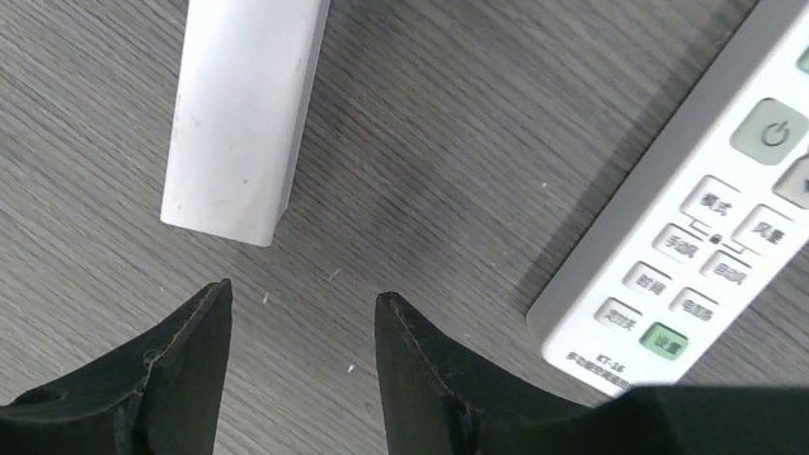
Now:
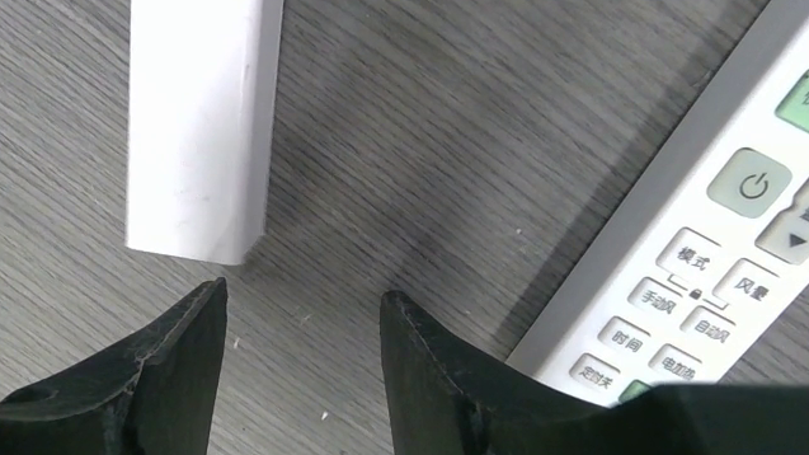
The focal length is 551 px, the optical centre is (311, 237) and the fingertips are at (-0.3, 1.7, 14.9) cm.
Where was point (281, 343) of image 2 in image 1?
[310, 298]
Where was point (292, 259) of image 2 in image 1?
[324, 214]
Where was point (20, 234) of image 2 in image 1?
[49, 191]
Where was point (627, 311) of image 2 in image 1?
[651, 256]
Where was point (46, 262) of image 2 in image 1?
[75, 220]
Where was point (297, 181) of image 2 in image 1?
[331, 136]
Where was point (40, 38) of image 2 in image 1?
out of view
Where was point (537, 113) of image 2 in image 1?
[566, 69]
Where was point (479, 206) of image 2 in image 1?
[507, 161]
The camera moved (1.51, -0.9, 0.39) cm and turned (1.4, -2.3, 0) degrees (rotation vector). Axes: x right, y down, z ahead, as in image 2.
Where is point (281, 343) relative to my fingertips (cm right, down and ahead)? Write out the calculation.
Match in image 1: (310, 298)
Lens distortion: small
With the camera's turn undone = (310, 298) rotated by (-1.4, 2.3, 0) degrees = (332, 312)
Parallax in x = 332 - 281 = 51 px
Pixels from centre = 332 - 311 = 21 px
Depth = (focal length * move right - pixels from centre * move ahead) / parallax = (551 * 1.51 - 21 * 0.39) / 51 = (832.01 - 8.19) / 51 = 823.82 / 51 = 16.2 cm
Right of the camera = (x - centre x) * depth / focal length = (281 - 311) * 16.2 / 551 = -0.9 cm
Down from the camera = (y - centre y) * depth / focal length = (343 - 237) * 16.2 / 551 = 3.1 cm
From the fingertips = (right, down, depth) - fingertips = (-0.9, 3.1, 16.2) - (-0.3, 1.7, 14.9) = (-0.6, 1.4, 1.3) cm
Between the fingers? no
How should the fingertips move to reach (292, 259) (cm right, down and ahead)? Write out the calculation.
Match in image 1: (324, 214)
Lens distortion: small
With the camera's turn undone = (324, 214) rotated by (-1.4, 2.3, 0) degrees = (346, 227)
Parallax in x = 346 - 292 = 54 px
Pixels from centre = 346 - 311 = 35 px
Depth = (focal length * move right - pixels from centre * move ahead) / parallax = (551 * 1.51 - 35 * 0.39) / 54 = (832.01 - 13.65) / 54 = 818.36 / 54 = 15.2 cm
Right of the camera = (x - centre x) * depth / focal length = (292 - 311) * 15.2 / 551 = -0.5 cm
Down from the camera = (y - centre y) * depth / focal length = (259 - 237) * 15.2 / 551 = 0.6 cm
From the fingertips = (right, down, depth) - fingertips = (-0.5, 0.6, 15.2) - (-0.3, 1.7, 14.9) = (-0.2, -1.1, 0.3) cm
Between the fingers? maybe
